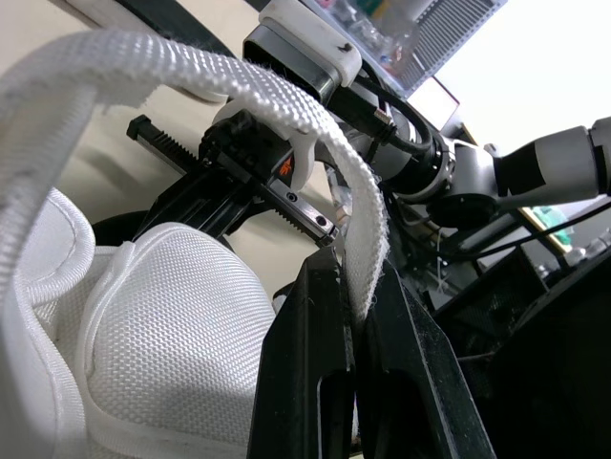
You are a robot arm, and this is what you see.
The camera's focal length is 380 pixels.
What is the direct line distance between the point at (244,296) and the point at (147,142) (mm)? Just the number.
110

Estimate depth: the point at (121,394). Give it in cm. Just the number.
8.6

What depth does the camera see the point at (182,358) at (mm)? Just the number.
98

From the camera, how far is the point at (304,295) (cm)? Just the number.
6.7

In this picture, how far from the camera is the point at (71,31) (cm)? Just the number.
26.5

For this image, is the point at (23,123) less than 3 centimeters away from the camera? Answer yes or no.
No

